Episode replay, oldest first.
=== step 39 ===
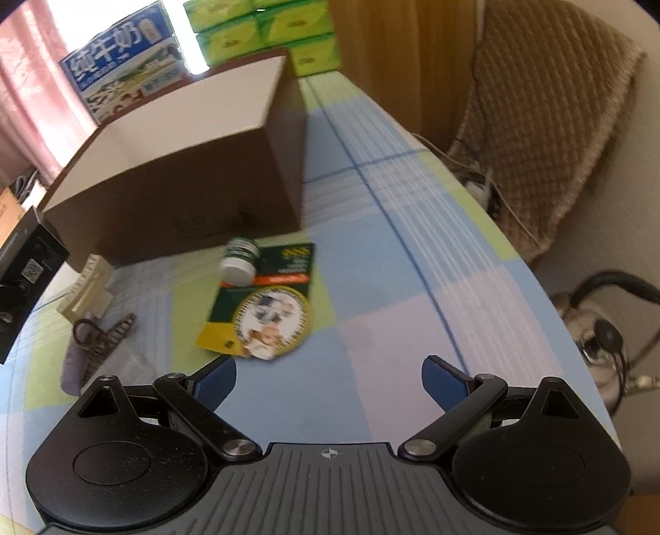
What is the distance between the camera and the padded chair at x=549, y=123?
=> Approximately 18.6 inches.
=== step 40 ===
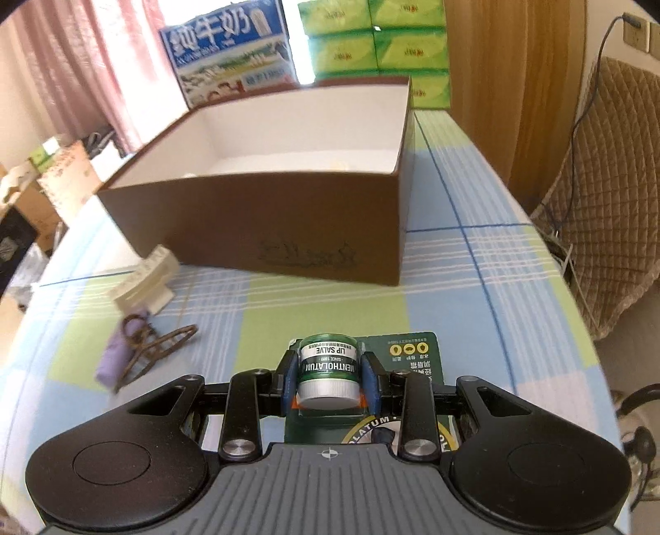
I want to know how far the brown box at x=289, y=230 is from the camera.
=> Roughly 10.0 inches.
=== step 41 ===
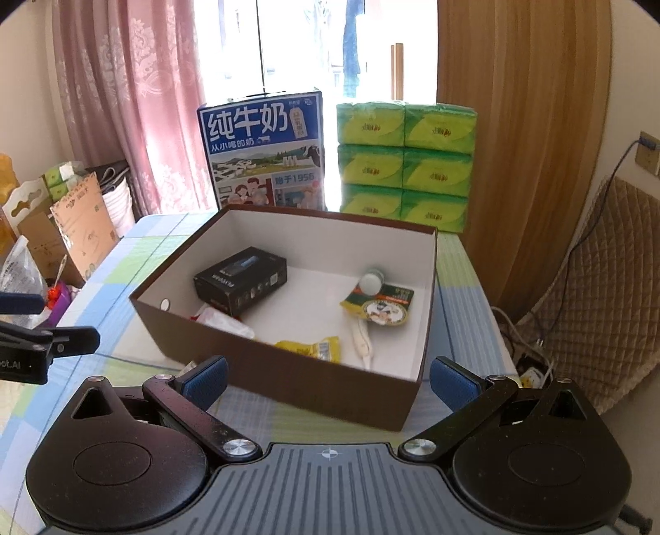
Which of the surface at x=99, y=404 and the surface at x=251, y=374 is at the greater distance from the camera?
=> The surface at x=251, y=374 is further.
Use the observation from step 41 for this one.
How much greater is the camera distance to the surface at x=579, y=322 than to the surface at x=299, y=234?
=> By about 4.7 inches.
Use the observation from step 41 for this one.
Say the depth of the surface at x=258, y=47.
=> About 48.5 inches.
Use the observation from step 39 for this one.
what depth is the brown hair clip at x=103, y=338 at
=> That's 9.8 inches.
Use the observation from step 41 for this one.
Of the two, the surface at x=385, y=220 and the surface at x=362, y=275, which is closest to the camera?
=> The surface at x=385, y=220 is closest.
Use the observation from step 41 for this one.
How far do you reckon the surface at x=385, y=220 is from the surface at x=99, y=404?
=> Looks like 16.3 inches.
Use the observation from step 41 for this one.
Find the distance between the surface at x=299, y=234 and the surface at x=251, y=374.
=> It's about 9.8 inches.
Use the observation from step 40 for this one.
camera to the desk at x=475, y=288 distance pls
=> The depth is 10.2 inches.
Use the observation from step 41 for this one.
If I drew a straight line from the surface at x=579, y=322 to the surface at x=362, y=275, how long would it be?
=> Around 24.9 inches, point to point.
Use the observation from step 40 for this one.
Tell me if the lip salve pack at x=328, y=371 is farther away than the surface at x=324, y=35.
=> no
